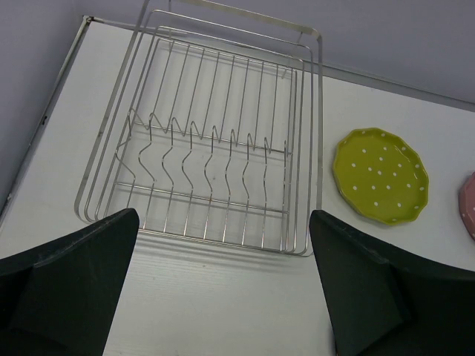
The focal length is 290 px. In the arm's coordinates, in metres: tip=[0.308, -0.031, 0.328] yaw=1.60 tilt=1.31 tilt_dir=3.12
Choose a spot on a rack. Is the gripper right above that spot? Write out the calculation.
Rack: pixel (206, 157)
Going straight down, the gripper lands at: (190, 277)
Error right in the picture ≈ 0.014 m
Error up in the picture ≈ 0.199 m
Picture right, in the arm's axes = (cos(yaw), sin(yaw)) = (cos(1.60), sin(1.60)) = (-0.029, 1.000)
Picture up, in the arm's axes = (-sin(yaw), cos(yaw)) = (-1.000, -0.029)
Move = error right * picture right + error up * picture up = 0.014 * (-0.029, 1.000) + 0.199 * (-1.000, -0.029) = (-0.199, 0.008) m
New position = tip + move = (0.308, -0.031) + (-0.199, 0.008) = (0.109, -0.023) m
Distance to move = sqrt((-0.199)^2 + 0.008^2) = 0.199 m
Lined up (within 0.02 m)? 0.199 >= 0.02, so no
